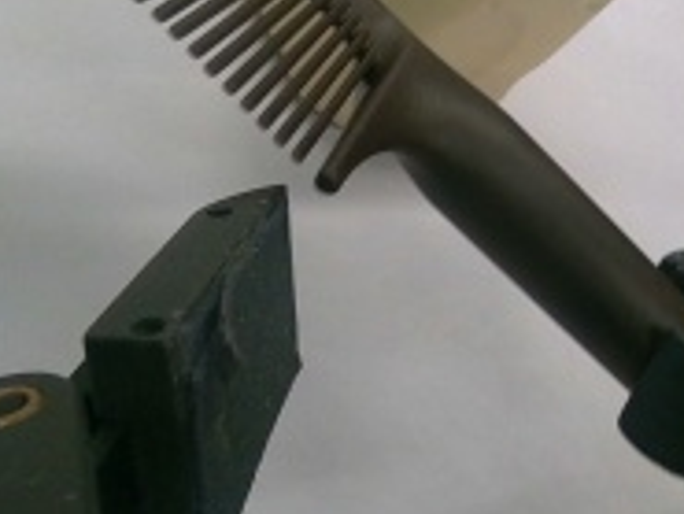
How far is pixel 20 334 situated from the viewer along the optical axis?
0.182 m

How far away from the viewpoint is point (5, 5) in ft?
0.725

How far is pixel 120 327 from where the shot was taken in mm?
72

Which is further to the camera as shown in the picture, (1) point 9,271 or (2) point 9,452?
(1) point 9,271

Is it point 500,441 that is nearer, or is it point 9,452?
point 9,452

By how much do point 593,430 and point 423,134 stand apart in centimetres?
17.3

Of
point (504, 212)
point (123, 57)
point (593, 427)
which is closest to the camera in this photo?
point (504, 212)

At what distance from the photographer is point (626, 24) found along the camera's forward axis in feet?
1.344

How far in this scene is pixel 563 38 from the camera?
24.1 centimetres

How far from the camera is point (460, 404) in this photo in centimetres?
23.2

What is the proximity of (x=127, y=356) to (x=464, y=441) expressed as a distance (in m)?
0.170

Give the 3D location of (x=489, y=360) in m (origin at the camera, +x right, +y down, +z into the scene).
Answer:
(0.046, 0.032, 0.246)

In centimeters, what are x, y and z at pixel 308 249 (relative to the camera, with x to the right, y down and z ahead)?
(-0.9, -0.2, 23.2)

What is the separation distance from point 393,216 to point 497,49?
0.061m

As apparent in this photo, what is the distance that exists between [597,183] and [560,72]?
0.060 meters

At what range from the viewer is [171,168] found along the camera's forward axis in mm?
222

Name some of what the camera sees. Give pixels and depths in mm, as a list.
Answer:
- handle (519, 208): 117 mm

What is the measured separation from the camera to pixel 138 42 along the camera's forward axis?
0.779 ft
